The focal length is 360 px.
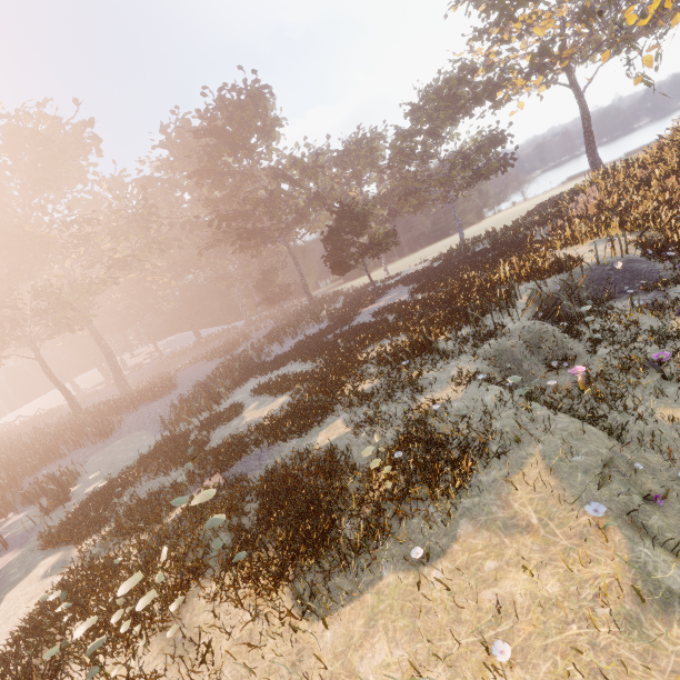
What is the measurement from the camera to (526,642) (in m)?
4.38

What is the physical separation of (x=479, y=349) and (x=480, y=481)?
5.82 meters

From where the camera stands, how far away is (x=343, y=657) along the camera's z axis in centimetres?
520

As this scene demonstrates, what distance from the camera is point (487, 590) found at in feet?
16.7

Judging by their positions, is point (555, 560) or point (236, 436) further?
point (236, 436)

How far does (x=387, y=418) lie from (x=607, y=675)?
7.30m

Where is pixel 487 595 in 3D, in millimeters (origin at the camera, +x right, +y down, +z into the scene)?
(2066, 3571, 5036)

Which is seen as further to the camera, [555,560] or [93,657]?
[93,657]

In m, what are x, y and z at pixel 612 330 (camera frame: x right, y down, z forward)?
(8.87, -0.31, 11.52)

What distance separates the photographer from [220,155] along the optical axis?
39.3 meters

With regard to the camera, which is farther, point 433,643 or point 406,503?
point 406,503

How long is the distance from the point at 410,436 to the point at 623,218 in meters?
17.8

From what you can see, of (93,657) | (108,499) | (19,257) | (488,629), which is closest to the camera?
(488,629)

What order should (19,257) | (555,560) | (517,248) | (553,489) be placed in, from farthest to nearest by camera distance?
(19,257), (517,248), (553,489), (555,560)

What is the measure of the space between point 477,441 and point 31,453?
111 ft

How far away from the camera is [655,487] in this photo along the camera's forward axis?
6.18 m

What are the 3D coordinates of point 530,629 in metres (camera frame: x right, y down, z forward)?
(2.37, 3.59, 4.47)

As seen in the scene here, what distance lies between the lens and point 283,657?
5568mm

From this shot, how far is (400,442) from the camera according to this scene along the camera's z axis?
9368 millimetres

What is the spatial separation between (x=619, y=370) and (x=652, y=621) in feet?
24.6

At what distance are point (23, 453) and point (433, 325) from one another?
33679mm

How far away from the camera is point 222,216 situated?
37926mm

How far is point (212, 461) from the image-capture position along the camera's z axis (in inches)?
526
